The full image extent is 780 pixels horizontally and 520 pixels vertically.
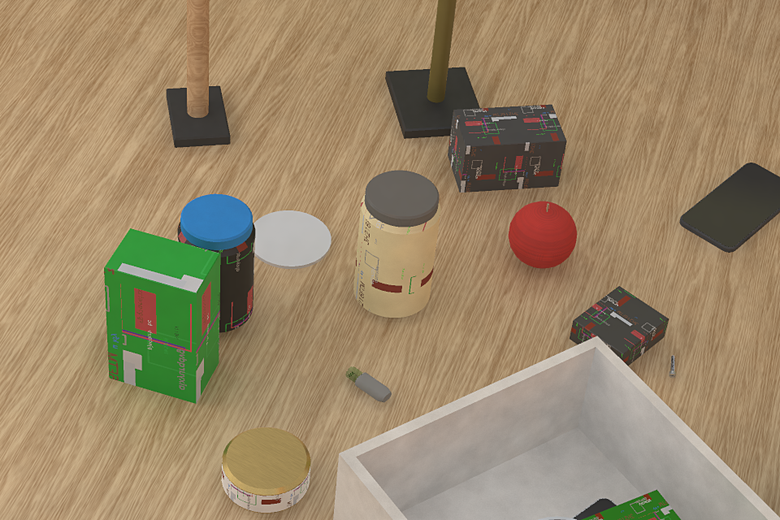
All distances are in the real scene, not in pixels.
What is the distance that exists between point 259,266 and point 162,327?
23.5 cm

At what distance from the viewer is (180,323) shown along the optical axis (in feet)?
5.52

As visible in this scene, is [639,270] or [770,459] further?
[639,270]

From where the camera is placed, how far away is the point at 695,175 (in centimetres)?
208.3

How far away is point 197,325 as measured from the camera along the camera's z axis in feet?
5.52

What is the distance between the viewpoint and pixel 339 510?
160.8cm

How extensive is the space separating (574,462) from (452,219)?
0.38 metres

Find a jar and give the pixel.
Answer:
(396, 244)

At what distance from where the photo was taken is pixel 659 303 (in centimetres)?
191.4

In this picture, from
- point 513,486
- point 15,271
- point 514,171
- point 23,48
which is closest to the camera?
point 513,486

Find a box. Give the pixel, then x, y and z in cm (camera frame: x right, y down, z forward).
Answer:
(621, 325), at (24.5, 6.9, 184.1)

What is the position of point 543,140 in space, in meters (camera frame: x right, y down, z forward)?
(0.176, -0.138, 1.996)

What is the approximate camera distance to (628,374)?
5.456 ft

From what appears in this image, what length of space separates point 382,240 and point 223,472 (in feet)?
0.98

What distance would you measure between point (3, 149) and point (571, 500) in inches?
31.22

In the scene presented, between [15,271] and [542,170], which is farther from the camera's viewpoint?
[542,170]

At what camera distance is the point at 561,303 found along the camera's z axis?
1.90 metres

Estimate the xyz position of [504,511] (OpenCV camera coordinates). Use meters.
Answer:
(0.111, 0.243, 1.679)

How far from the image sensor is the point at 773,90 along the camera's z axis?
2.22m
